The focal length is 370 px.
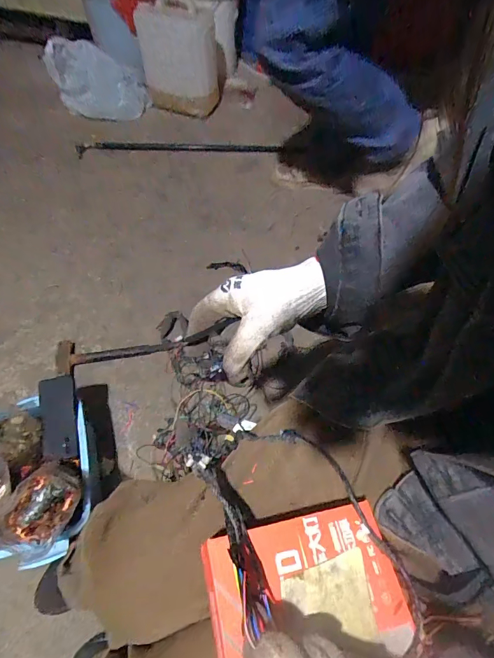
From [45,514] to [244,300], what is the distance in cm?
48.1

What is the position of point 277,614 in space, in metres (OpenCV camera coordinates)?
(0.023, 0.217, 0.282)

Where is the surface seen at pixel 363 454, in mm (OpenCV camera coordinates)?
(120, 130, 385)

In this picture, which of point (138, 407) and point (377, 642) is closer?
point (377, 642)

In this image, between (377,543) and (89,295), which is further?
(89,295)

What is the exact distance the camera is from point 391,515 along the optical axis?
0.366 m

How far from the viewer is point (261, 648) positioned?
9.12 inches

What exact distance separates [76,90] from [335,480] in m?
1.339

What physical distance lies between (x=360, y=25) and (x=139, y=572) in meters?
0.867

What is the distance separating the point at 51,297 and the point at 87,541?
772 mm

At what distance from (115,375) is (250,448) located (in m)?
0.606

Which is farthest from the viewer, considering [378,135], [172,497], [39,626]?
[378,135]

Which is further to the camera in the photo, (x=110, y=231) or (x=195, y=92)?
(x=195, y=92)

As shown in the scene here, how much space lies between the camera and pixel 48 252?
41.68 inches

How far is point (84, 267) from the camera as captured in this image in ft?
3.431

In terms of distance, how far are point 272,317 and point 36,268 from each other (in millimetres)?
925

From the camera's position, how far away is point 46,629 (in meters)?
0.698

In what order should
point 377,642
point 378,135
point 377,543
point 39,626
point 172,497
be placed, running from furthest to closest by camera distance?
1. point 378,135
2. point 39,626
3. point 172,497
4. point 377,543
5. point 377,642

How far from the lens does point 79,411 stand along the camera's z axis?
734 millimetres

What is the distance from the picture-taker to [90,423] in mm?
850

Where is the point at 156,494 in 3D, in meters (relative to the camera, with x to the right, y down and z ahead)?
(-0.103, 0.187, 0.422)

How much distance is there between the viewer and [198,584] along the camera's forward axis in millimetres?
342

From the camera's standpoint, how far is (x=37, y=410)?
0.722m
